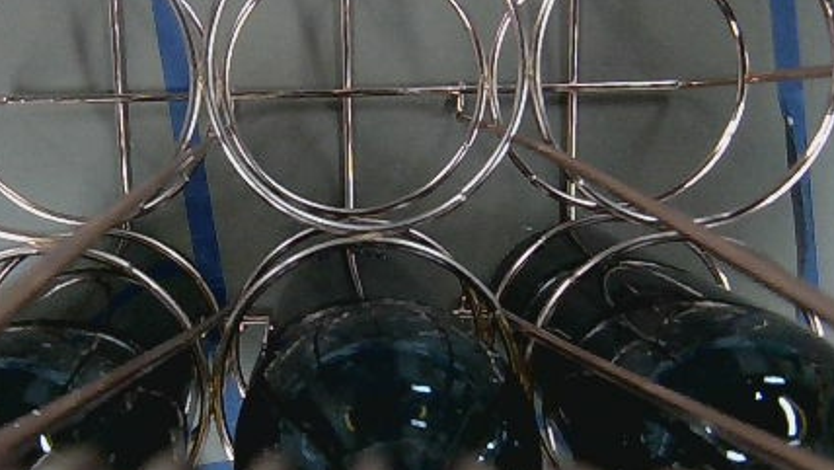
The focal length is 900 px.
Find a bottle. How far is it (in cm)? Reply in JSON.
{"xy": [363, 379], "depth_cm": 18.6}
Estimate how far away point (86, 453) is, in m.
0.185
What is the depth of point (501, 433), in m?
0.184
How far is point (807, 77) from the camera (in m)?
0.352
